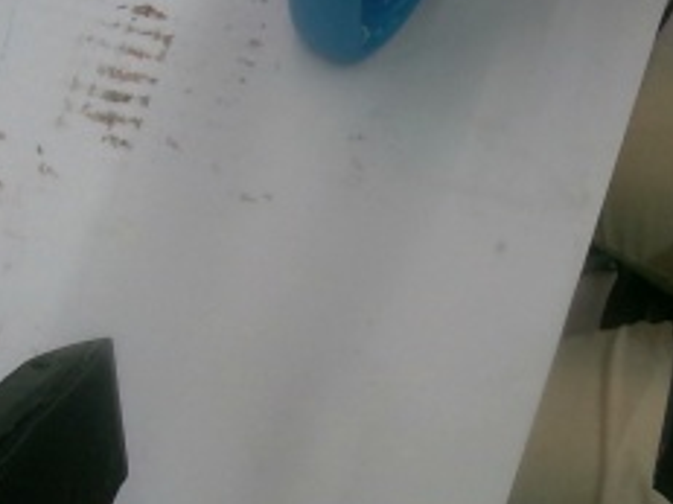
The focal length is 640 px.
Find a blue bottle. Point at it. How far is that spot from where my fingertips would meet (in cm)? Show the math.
Where the fingertips would meet: at (380, 369), depth ≈ 11.4 cm
Blue bottle: at (351, 10), depth ≈ 26.7 cm
Forward = object depth - fingertip depth = 26.7 - 11.4 = 15.3 cm
Right of the fingertips ≈ 0.1 cm
Down from the fingertips ≈ -14.2 cm
Total distance = sqrt(forward^2 + right^2 + down^2) = sqrt(15.3^2 + 0.1^2 + (-14.2)^2) = 20.9 cm
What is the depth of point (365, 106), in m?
0.310
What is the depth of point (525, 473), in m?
0.435
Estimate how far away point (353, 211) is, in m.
0.308
